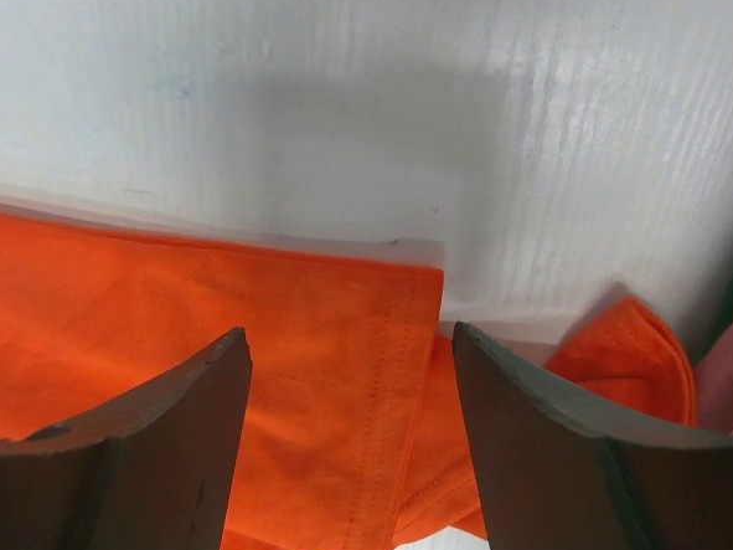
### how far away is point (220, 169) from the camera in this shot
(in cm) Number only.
15.0

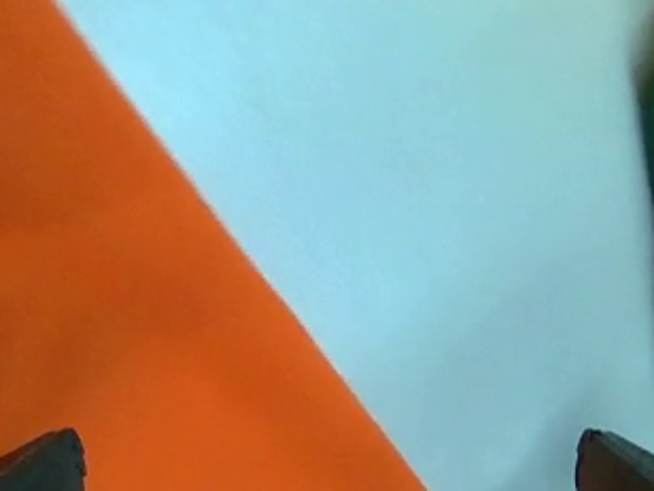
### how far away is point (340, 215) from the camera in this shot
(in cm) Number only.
25.7

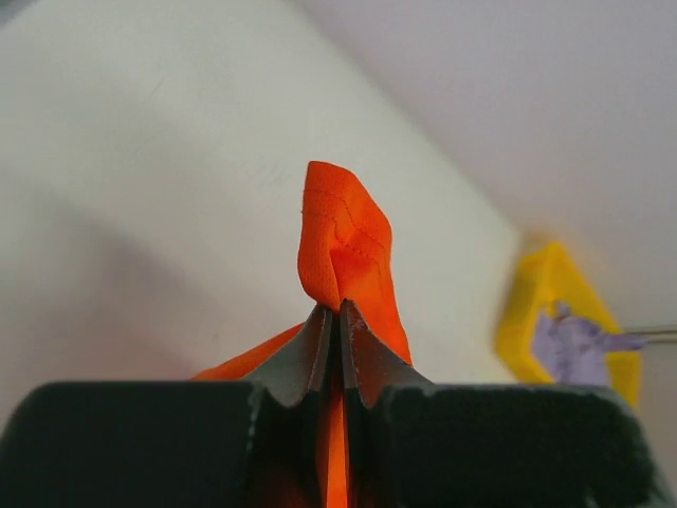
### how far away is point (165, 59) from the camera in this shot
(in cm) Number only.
42.9

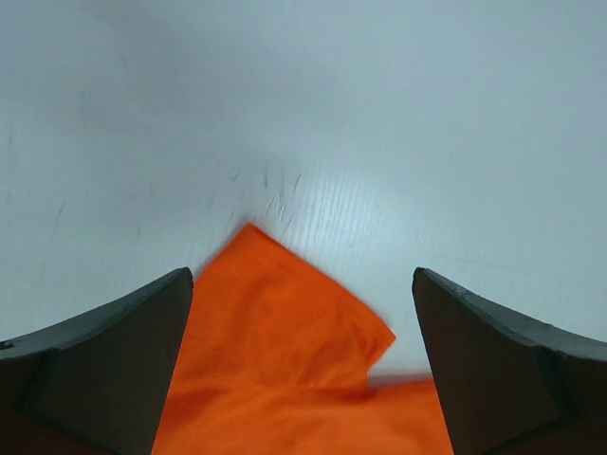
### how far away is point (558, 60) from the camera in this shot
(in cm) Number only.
26.3

